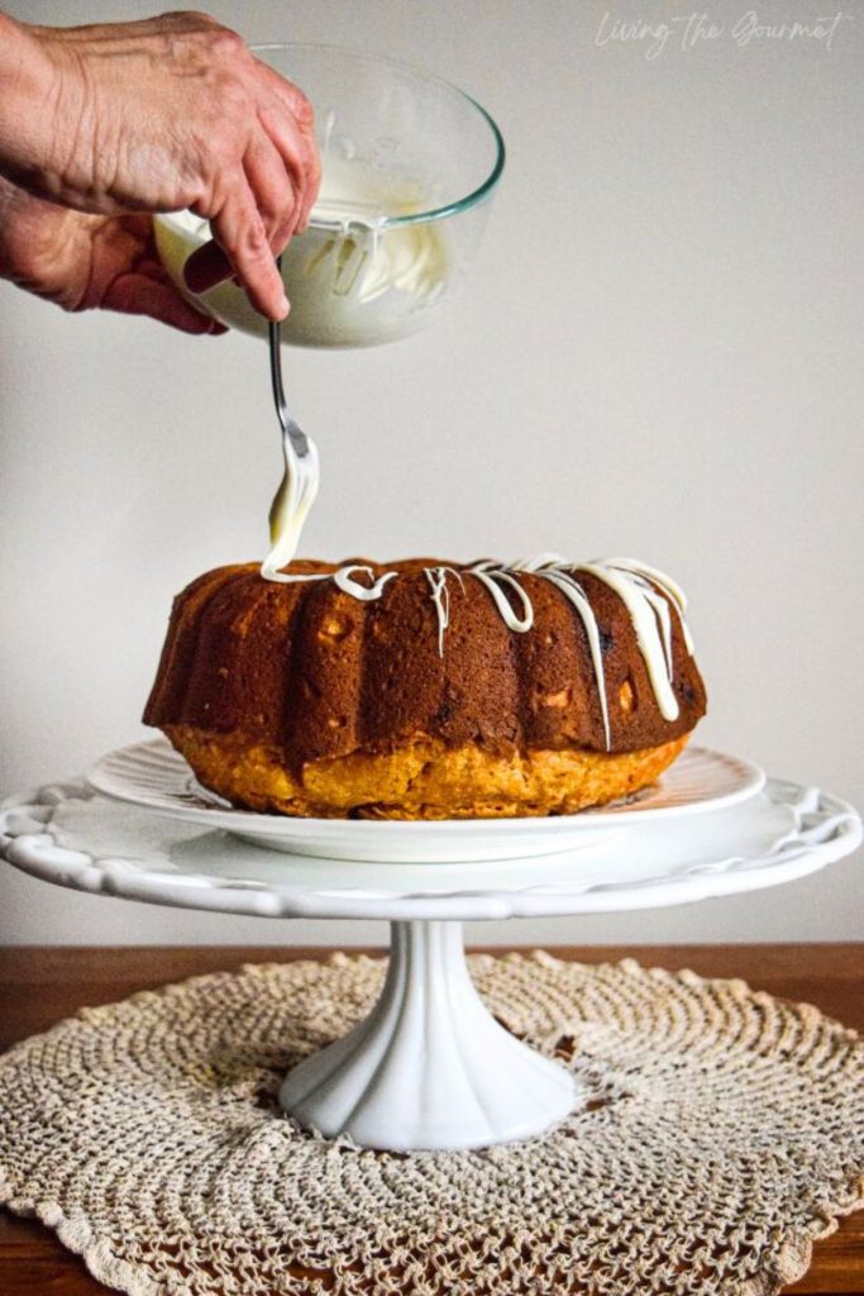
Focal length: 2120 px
Pick the larger object: the white plate seen at (409, 838) or the golden brown cake crust.
white plate
Give your best guess for how wide the clear glass bowl is. Measure in inches. Just the number.
5.5
Which one is more distant from the lens: the clear glass bowl or the white plate seen at (409, 838)?
clear glass bowl
